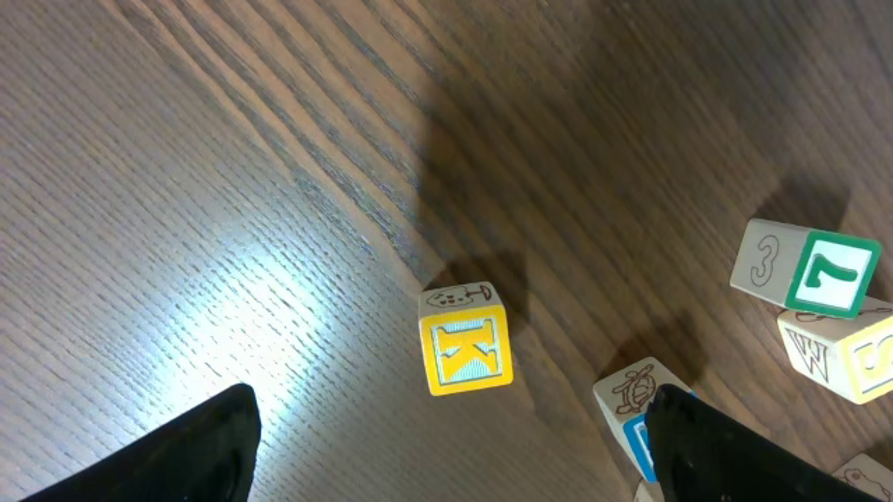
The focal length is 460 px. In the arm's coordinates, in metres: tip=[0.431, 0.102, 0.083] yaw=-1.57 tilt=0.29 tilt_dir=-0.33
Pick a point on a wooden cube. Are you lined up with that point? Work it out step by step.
Wooden cube: pixel (463, 325)
Where the gripper would land: (430, 320)
Gap right in the image ≈ 0.011 m
Gap up in the image ≈ -0.002 m
Image right, in the arm's axes = (cos(yaw), sin(yaw)) = (cos(-1.57), sin(-1.57)) = (0.001, -1.000)
Image up, in the arm's axes = (-sin(yaw), cos(yaw)) = (1.000, 0.001)
Move = gap right × image right + gap up × image up = 0.011 × (0.001, -1.000) + (-0.002) × (1.000, 0.001) = (-0.002, -0.011) m
Goal = tip + move = (0.431, 0.102) + (-0.002, -0.011) = (0.429, 0.091) m
Distance to move = √((-0.002)² + (-0.011)²) = 0.011 m
Lined up (within 0.02 m)? 0.011 < 0.02, so yes
